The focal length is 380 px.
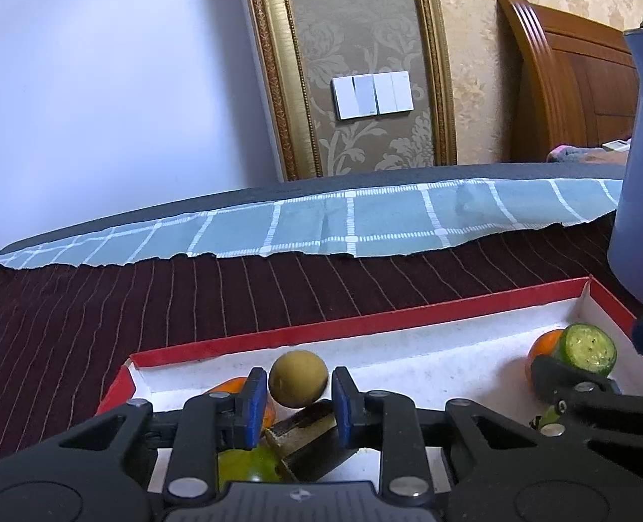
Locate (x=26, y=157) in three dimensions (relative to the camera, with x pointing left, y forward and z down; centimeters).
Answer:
(69.8, 67.3, -26.4)

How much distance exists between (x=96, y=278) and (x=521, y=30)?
103.5 cm

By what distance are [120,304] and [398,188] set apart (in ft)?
1.13

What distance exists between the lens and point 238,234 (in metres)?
0.42

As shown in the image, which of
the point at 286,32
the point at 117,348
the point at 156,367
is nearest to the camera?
the point at 156,367

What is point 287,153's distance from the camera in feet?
2.43

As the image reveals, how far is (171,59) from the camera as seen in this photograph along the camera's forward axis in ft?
2.24

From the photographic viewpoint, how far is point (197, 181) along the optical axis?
2.692 ft

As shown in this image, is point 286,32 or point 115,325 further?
point 286,32

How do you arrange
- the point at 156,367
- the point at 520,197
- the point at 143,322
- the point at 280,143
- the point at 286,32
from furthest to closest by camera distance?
the point at 280,143 → the point at 286,32 → the point at 520,197 → the point at 143,322 → the point at 156,367

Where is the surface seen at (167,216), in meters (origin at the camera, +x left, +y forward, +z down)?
(0.227, 0.525, -0.068)

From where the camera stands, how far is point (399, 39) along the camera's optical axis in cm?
69.8

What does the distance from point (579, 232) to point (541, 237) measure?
55mm

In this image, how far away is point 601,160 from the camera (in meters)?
0.73

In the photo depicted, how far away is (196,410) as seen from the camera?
0.291ft

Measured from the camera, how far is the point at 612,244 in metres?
0.27

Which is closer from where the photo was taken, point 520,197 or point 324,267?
point 324,267

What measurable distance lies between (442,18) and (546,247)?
2.365ft

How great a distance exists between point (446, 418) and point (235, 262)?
11.68 inches

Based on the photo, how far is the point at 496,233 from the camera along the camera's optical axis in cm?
32.2

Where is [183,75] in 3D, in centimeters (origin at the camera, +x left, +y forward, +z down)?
(29.1, 70.5, -40.8)

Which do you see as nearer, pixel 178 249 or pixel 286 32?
pixel 178 249

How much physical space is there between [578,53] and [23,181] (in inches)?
59.67
